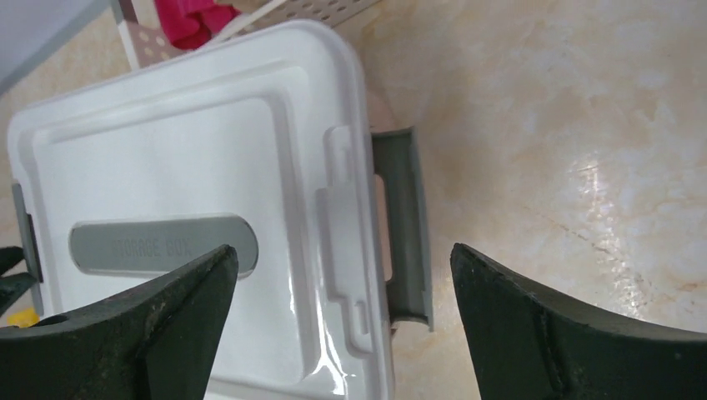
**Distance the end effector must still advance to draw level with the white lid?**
About 2.7 inches.

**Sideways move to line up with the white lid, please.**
2.5 inches left.

